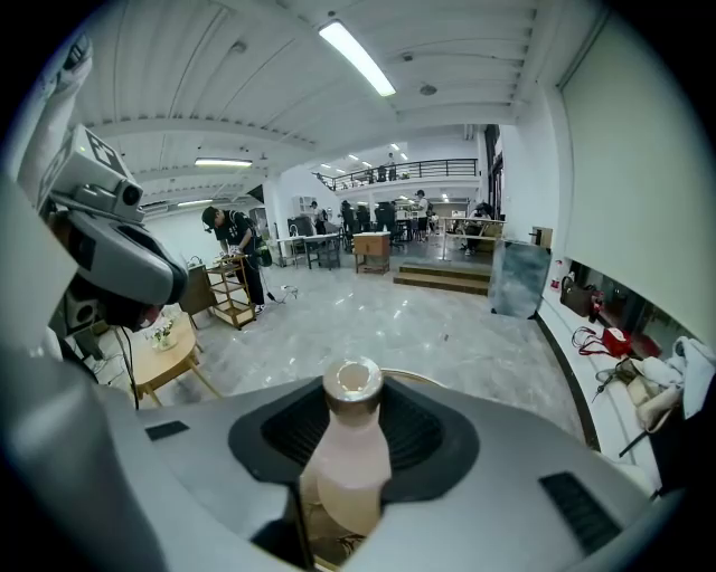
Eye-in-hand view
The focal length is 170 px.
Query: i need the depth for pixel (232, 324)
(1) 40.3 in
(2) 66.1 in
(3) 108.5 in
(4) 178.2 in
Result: (2) 66.1 in
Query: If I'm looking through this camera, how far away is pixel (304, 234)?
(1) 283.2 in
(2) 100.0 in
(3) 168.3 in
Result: (3) 168.3 in
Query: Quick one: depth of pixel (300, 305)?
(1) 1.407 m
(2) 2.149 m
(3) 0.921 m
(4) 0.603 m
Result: (2) 2.149 m
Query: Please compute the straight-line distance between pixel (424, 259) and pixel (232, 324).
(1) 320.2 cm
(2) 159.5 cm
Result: (1) 320.2 cm
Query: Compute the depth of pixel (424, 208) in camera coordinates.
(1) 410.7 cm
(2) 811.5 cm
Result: (1) 410.7 cm
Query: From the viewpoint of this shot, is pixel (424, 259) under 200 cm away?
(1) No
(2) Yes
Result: (1) No
